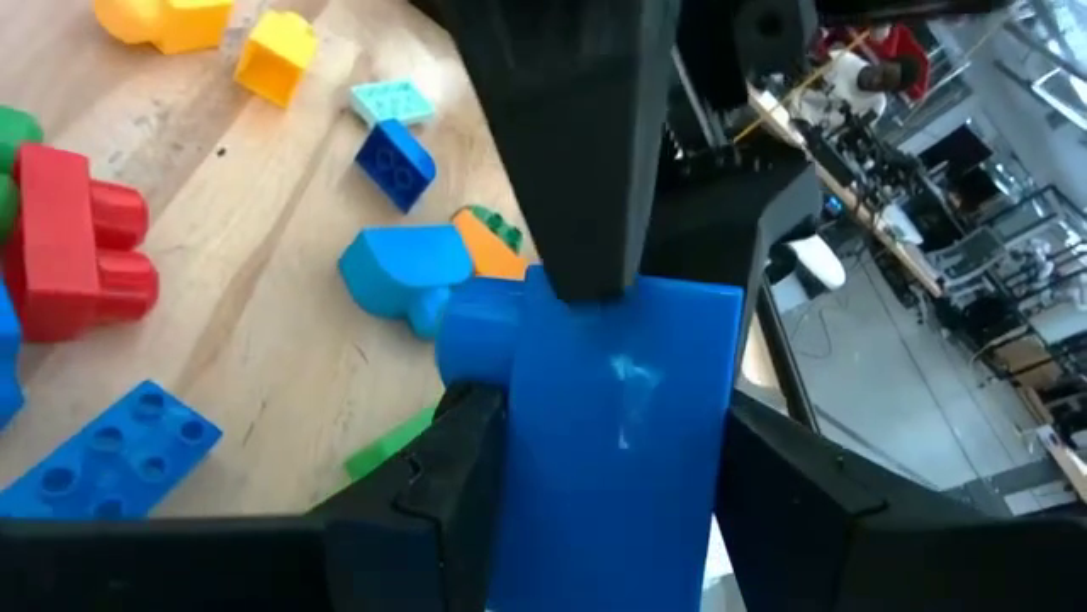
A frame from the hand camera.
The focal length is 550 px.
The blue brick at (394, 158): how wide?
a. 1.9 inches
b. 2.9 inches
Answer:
a
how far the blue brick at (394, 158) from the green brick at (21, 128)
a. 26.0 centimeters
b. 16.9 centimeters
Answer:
b
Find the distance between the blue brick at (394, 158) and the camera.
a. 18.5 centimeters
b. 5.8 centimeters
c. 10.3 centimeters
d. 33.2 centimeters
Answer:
d
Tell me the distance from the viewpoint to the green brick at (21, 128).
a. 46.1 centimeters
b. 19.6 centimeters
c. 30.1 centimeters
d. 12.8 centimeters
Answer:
b
